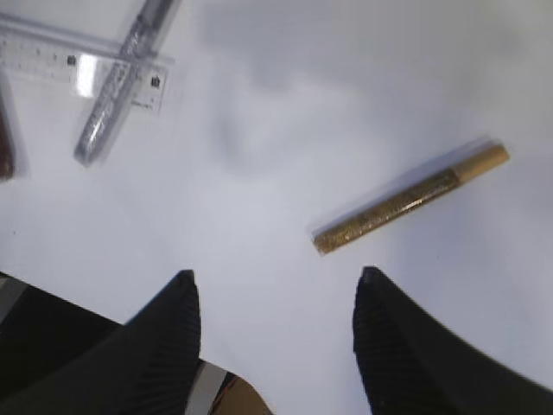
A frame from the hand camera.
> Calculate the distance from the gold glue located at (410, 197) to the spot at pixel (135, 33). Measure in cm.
~19.1cm
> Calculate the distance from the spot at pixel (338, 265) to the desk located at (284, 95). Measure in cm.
~11.9cm
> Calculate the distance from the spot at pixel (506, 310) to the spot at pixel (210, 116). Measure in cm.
~23.7cm
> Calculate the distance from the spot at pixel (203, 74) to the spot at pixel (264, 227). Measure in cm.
~10.5cm
